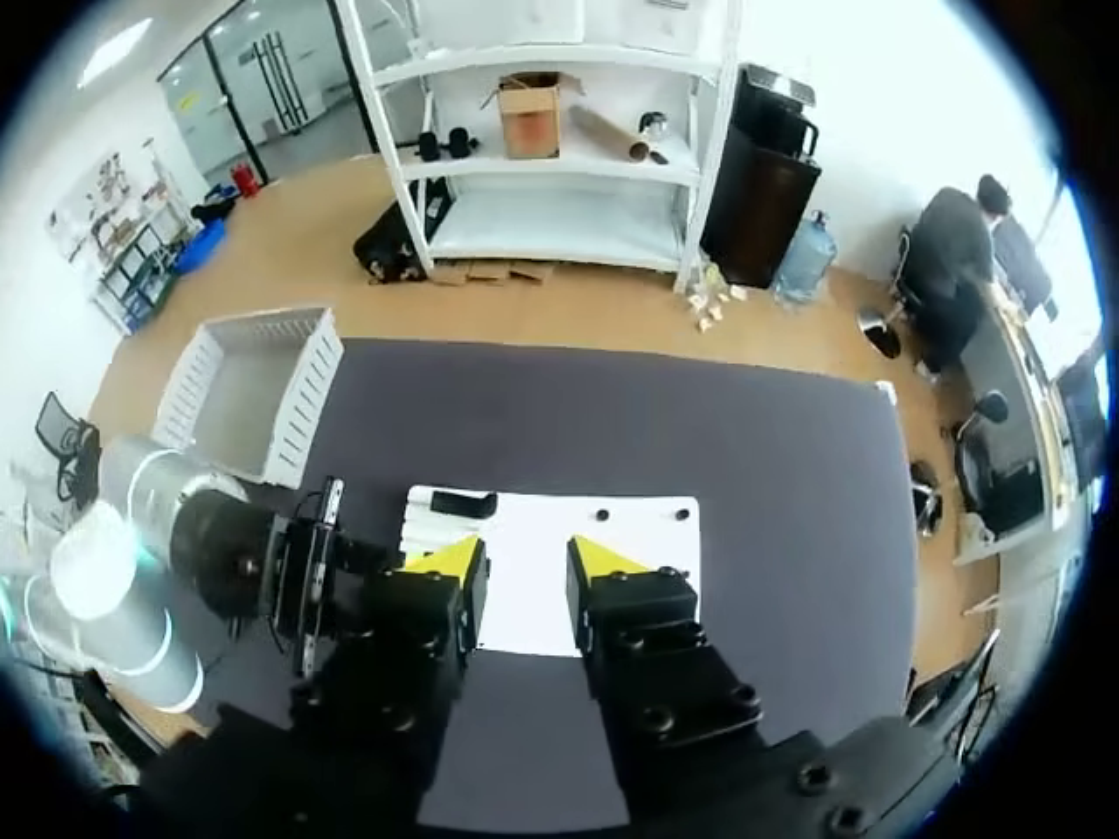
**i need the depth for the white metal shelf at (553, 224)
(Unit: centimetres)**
150.3 centimeters

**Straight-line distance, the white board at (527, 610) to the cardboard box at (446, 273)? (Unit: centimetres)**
154.2 centimeters

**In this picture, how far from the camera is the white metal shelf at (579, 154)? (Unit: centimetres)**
102.7 centimeters

